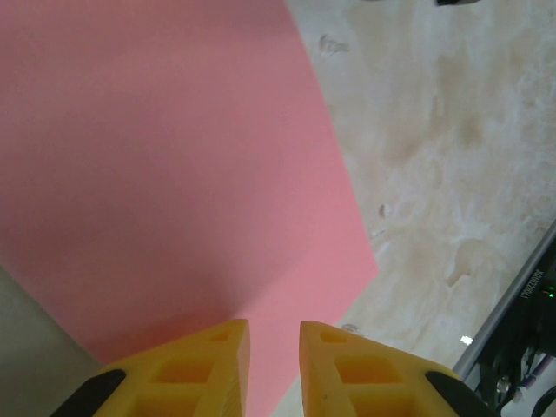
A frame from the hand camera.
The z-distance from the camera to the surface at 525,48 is 22 cm.
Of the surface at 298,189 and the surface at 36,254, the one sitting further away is the surface at 298,189.
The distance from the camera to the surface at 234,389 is 7 cm.
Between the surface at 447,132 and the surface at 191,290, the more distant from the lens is the surface at 447,132.
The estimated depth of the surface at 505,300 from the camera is 28 cm.
